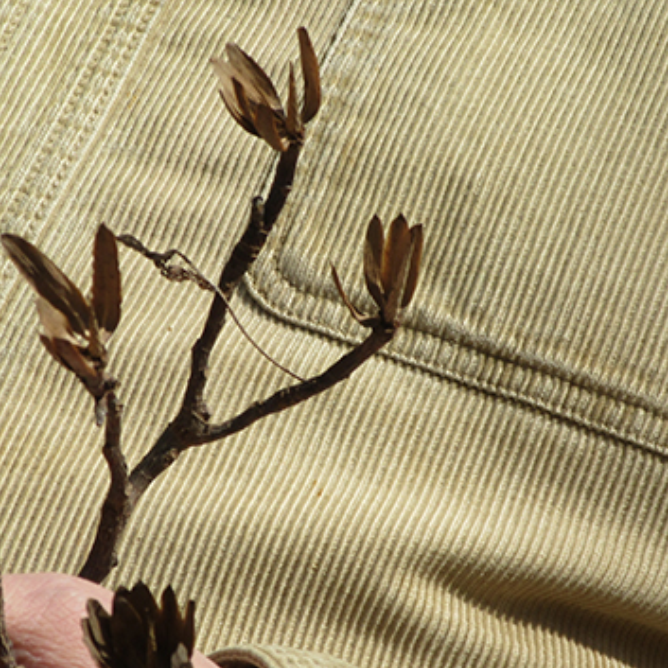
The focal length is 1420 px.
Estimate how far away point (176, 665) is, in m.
0.29
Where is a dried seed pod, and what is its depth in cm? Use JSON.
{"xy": [72, 309], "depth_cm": 30.3}
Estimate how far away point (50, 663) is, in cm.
36.5
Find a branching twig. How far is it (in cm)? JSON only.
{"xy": [82, 347], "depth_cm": 30.7}
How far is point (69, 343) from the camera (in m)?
0.30
